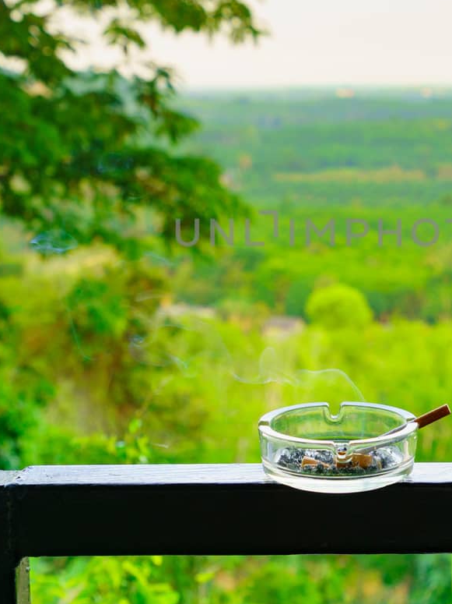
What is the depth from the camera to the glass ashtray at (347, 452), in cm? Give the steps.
Edge pixels: (259, 444), (416, 444)
True size across the view ≈ 13.4 cm
Apparent size = 416 − 259 = 157 px
Focal length ≈ 900 px
Depth = focal length × true size / apparent size = 900 × 13.4 / 157 = 76.8 cm
